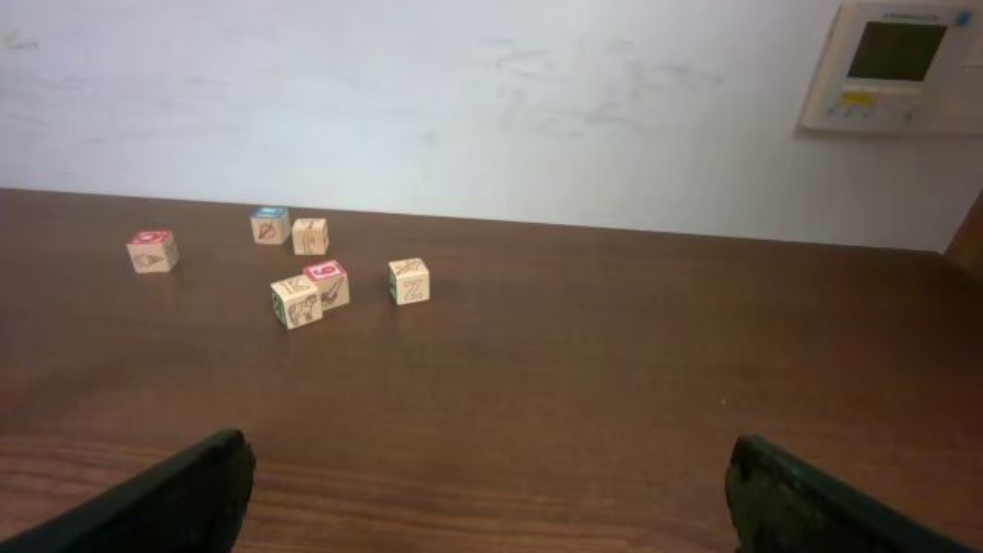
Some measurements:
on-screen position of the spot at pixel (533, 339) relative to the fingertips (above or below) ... above
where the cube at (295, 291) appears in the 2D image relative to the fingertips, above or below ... above
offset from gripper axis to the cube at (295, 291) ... left: 16.0 cm and down: 11.1 cm
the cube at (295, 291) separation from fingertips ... 35.3 cm
